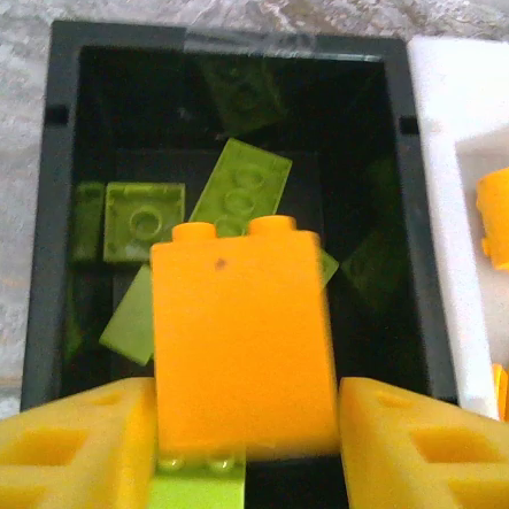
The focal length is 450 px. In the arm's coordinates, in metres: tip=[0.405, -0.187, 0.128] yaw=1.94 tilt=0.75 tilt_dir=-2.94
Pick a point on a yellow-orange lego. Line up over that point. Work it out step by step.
Yellow-orange lego: pixel (245, 382)
Going straight down, the gripper lands at: (248, 403)
Gap right in the picture ≈ -0.002 m
Gap up in the picture ≈ 0.005 m
Picture right, in the arm's axes = (cos(yaw), sin(yaw)) = (cos(1.94), sin(1.94)) = (-0.361, 0.933)
Picture up, in the arm's axes = (-sin(yaw), cos(yaw)) = (-0.933, -0.361)
Move = gap right × picture right + gap up × picture up = -0.002 × (-0.361, 0.933) + 0.005 × (-0.933, -0.361) = (-0.004, -0.004) m
New position = tip + move = (0.405, -0.187) + (-0.004, -0.004) = (0.401, -0.191) m
Length of the move = √((-0.004)² + (-0.004)²) = 0.006 m
Lined up already (within 0.02 m)? 0.006 < 0.02, so yes
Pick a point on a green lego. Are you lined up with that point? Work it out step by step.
Green lego: pixel (90, 192)
Going straight down, the gripper lands at: (248, 403)
Gap right in the picture ≈ -0.048 m
Gap up in the picture ≈ 0.066 m
Picture right, in the arm's axes = (cos(yaw), sin(yaw)) = (cos(1.94), sin(1.94)) = (-0.361, 0.933)
Picture up, in the arm's axes = (-sin(yaw), cos(yaw)) = (-0.933, -0.361)
Move = gap right × picture right + gap up × picture up = -0.048 × (-0.361, 0.933) + 0.066 × (-0.933, -0.361) = (-0.044, -0.069) m
New position = tip + move = (0.405, -0.187) + (-0.044, -0.069) = (0.361, -0.256) m
Length of the move = √((-0.044)² + (-0.069)²) = 0.082 m
Lined up (within 0.02 m)? 0.082 ≥ 0.02, so no
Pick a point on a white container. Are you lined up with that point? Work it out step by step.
White container: pixel (501, 106)
Going straight down, the gripper lands at: (248, 403)
Gap right in the picture ≈ 0.116 m
Gap up in the picture ≈ 0.113 m
Picture right, in the arm's axes = (cos(yaw), sin(yaw)) = (cos(1.94), sin(1.94)) = (-0.361, 0.933)
Picture up, in the arm's axes = (-sin(yaw), cos(yaw)) = (-0.933, -0.361)
Move = gap right × picture right + gap up × picture up = 0.116 × (-0.361, 0.933) + 0.113 × (-0.933, -0.361) = (-0.147, 0.067) m
New position = tip + move = (0.405, -0.187) + (-0.147, 0.067) = (0.258, -0.120) m
Length of the move = √((-0.147)² + 0.067²) = 0.162 m
Lined up (within 0.02 m)? 0.162 ≥ 0.02, so no
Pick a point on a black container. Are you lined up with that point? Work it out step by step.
Black container: pixel (146, 101)
Going straight down, the gripper lands at: (248, 403)
Gap right in the picture ≈ -0.031 m
Gap up in the picture ≈ 0.105 m
Picture right, in the arm's axes = (cos(yaw), sin(yaw)) = (cos(1.94), sin(1.94)) = (-0.361, 0.933)
Picture up, in the arm's axes = (-sin(yaw), cos(yaw)) = (-0.933, -0.361)
Move = gap right × picture right + gap up × picture up = -0.031 × (-0.361, 0.933) + 0.105 × (-0.933, -0.361) = (-0.087, -0.067) m
New position = tip + move = (0.405, -0.187) + (-0.087, -0.067) = (0.318, -0.254) m
Length of the move = √((-0.087)² + (-0.067)²) = 0.110 m
Lined up (within 0.02 m)? 0.110 ≥ 0.02, so no
